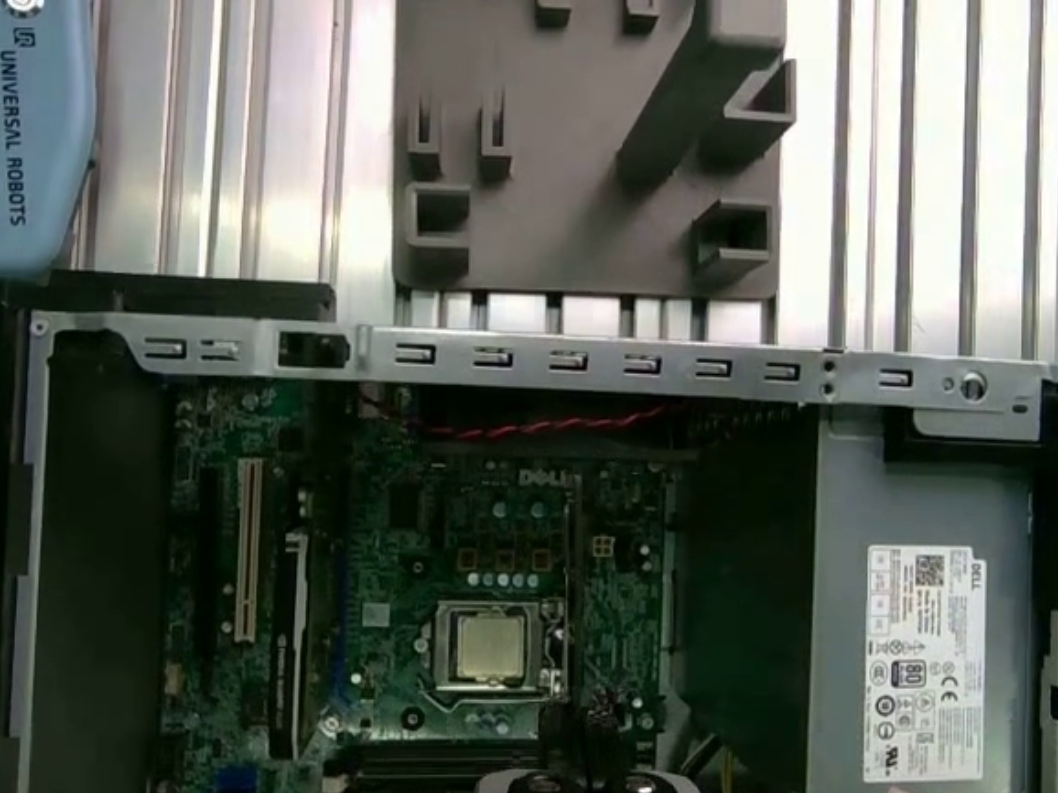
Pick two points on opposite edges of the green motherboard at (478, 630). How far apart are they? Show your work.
Real size ≈ 24.3 cm
Edges: (167, 621), (661, 636)
Size in the image = √((661 - 167)² + (636 - 621)²) = 494 px
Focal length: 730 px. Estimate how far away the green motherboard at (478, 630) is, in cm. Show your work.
Depth = focal length × real size / size in the image = 730 × 24.3 / 494 = 35.9 cm
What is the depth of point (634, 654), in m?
0.37
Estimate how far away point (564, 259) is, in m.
0.38
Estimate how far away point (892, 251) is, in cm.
40.5
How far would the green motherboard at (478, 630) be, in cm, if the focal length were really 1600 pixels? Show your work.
Depth = focal length × real size / size in the image = 1600 × 24.3 / 494 = 78.7 cm
